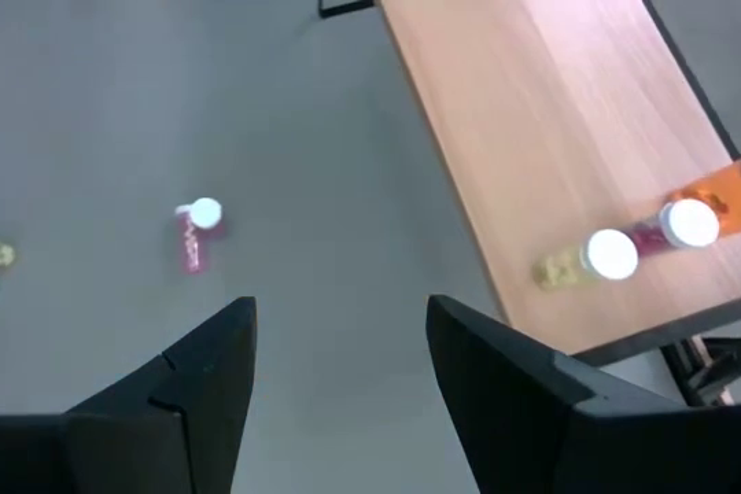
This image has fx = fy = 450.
If the orange bottle at column 719, row 190 were turned to face the small bottle at column 601, row 260, would it be facing to the left or right in the photo?
left

Which way would a fan aimed from the small bottle at column 601, row 260 at the orange bottle at column 719, row 190 push the air, right or left as seen by the camera?
right

